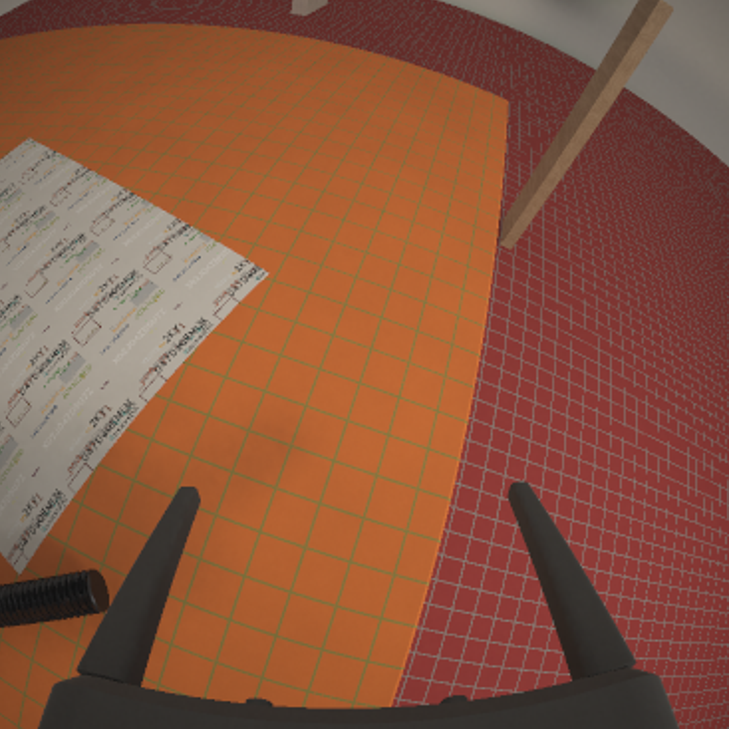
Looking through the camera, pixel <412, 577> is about 17.6 centimetres away.
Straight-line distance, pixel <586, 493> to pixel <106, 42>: 134.2 centimetres.
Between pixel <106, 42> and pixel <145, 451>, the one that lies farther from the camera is pixel <106, 42>.
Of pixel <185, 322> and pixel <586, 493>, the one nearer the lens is pixel <185, 322>.
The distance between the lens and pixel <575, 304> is 127.1 centimetres.
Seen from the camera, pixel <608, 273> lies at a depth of 140.2 centimetres.
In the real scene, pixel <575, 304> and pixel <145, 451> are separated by 137.6 centimetres, point to point.
